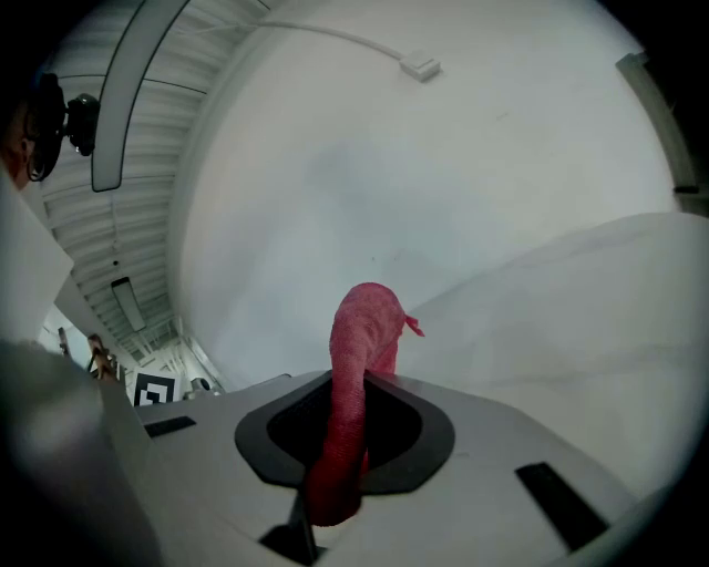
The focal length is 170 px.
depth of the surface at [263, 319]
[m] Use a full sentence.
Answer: By my estimate, the surface at [263, 319] is 0.885 meters from the camera.
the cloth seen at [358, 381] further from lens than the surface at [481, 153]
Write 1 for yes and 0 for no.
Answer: 0
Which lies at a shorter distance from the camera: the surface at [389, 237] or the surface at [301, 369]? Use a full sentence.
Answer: Between the surface at [389, 237] and the surface at [301, 369], the lens is nearest to the surface at [389, 237].
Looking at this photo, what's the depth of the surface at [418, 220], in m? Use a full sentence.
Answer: Seen from the camera, the surface at [418, 220] lies at a depth of 0.432 meters.
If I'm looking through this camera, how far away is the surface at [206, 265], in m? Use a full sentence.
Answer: Measured from the camera, the surface at [206, 265] is 0.897 meters away.
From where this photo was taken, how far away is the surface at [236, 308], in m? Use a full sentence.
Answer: The scene depth at the surface at [236, 308] is 0.956 meters.
